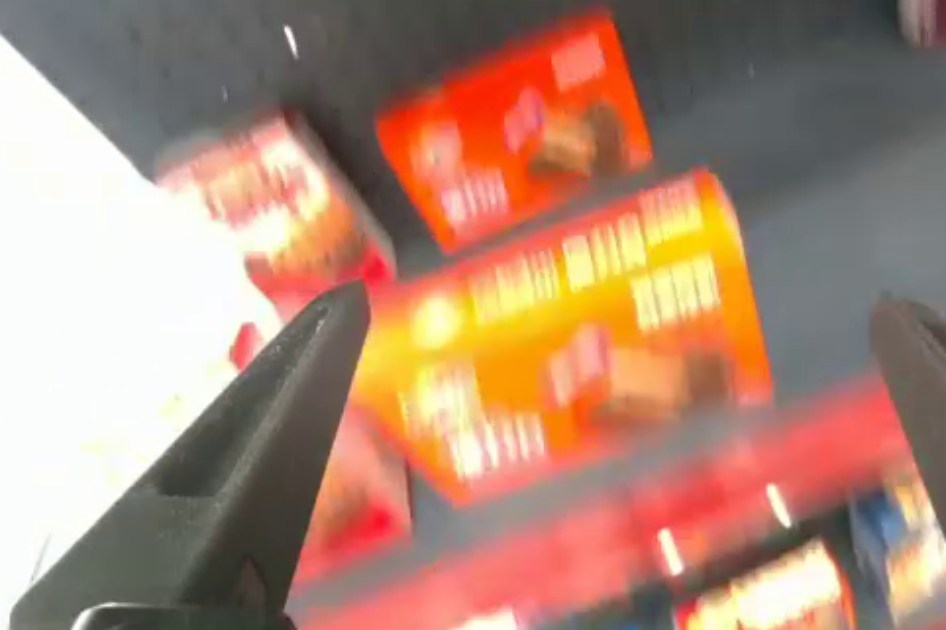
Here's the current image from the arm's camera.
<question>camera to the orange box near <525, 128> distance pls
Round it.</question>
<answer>0.42 metres.</answer>
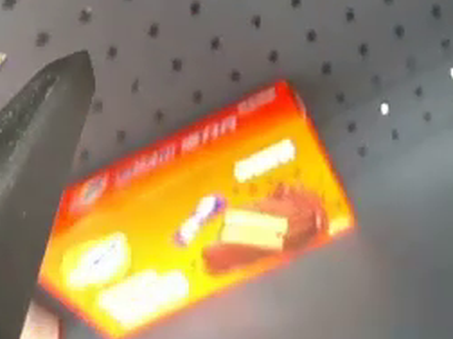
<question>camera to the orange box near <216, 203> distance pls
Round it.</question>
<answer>0.30 metres.</answer>
